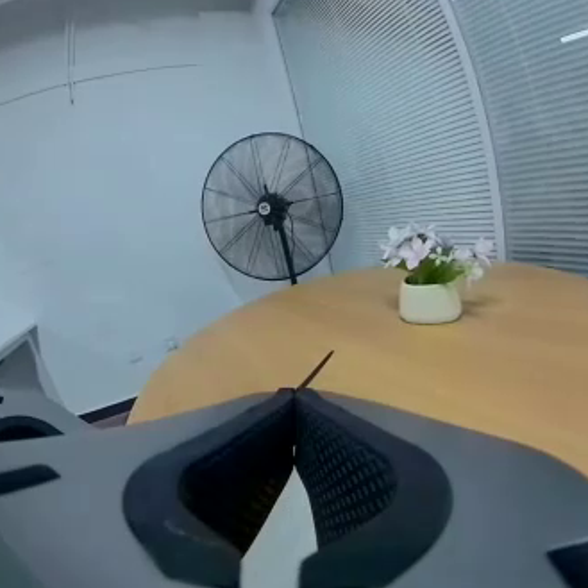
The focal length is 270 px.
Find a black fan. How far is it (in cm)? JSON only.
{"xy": [272, 193], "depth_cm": 141.8}
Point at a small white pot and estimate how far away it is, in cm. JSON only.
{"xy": [426, 304], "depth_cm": 48.2}
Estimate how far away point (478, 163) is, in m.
0.773
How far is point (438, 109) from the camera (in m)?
0.835
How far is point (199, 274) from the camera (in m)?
1.674
